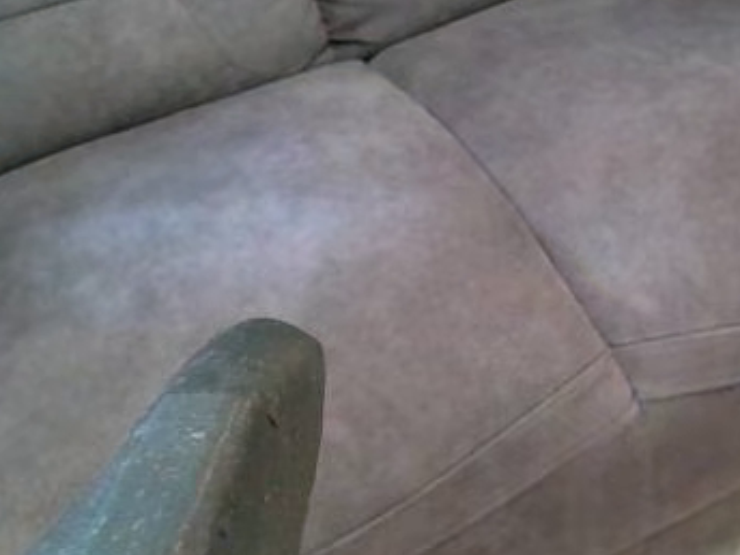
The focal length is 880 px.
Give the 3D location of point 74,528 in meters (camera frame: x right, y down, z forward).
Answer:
(-0.021, 0.018, 0.066)

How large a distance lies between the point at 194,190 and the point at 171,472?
647mm

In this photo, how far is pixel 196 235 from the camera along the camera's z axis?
25.44 inches

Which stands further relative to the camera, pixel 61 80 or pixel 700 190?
pixel 61 80

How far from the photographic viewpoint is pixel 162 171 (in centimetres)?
74.2

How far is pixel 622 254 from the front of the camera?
57.6 cm

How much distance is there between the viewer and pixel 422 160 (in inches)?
26.91

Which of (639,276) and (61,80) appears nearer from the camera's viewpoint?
(639,276)

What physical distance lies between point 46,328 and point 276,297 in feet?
0.514

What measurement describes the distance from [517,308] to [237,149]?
299 millimetres

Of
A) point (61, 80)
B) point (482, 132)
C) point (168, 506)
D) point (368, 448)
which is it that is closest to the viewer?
point (168, 506)

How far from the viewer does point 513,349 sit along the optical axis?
0.542 meters

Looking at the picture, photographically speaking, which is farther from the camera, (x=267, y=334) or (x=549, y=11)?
(x=549, y=11)

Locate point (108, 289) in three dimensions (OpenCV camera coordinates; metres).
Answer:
(-0.175, 0.009, 0.623)

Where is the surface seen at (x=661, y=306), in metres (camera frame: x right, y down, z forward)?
(0.189, 0.019, 0.553)

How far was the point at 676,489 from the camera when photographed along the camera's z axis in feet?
1.949

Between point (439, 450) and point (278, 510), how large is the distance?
17.61 inches

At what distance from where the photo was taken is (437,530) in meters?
0.525

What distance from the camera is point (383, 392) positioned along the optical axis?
527 millimetres

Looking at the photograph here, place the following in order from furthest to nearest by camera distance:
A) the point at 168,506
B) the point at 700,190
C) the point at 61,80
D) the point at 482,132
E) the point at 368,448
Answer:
1. the point at 61,80
2. the point at 482,132
3. the point at 700,190
4. the point at 368,448
5. the point at 168,506

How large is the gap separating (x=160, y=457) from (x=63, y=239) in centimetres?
65.4

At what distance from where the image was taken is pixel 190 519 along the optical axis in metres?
0.064

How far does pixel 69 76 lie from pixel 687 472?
2.043ft
